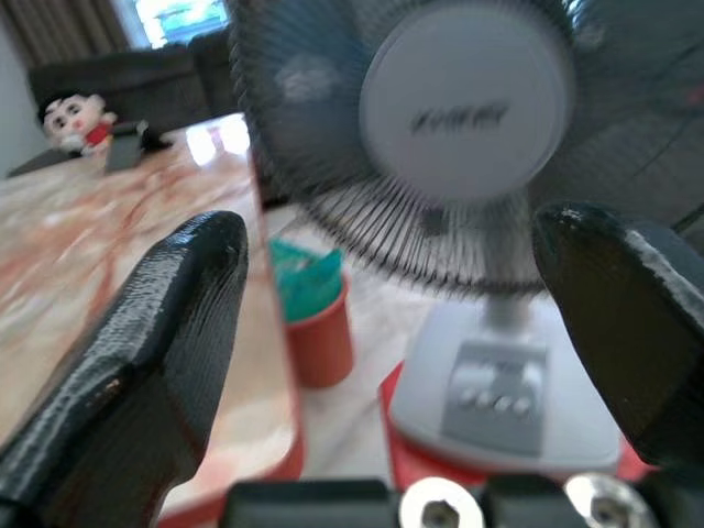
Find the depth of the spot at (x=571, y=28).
17.3 cm
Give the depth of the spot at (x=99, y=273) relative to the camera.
37.2 cm
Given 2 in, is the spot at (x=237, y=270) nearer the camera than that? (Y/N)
N
